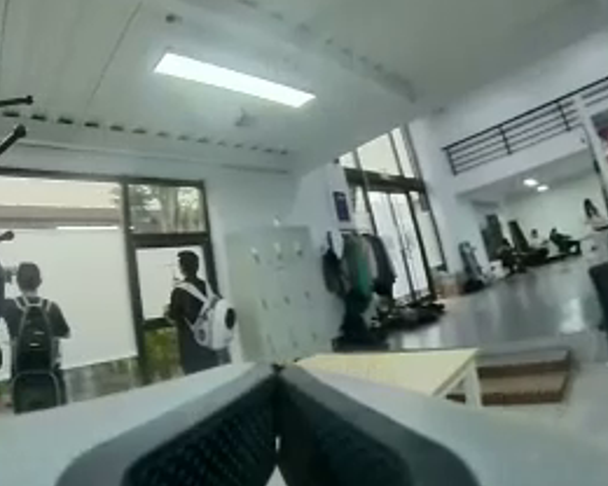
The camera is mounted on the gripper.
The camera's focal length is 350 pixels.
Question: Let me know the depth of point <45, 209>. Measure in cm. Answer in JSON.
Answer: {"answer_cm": 273}

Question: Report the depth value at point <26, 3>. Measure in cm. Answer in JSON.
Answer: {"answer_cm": 132}

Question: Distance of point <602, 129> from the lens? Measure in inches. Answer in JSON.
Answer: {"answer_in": 78}

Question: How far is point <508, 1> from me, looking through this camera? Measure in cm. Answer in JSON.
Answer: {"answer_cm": 210}

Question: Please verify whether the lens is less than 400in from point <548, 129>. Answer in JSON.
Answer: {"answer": true}

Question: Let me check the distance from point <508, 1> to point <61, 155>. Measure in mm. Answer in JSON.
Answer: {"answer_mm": 3991}

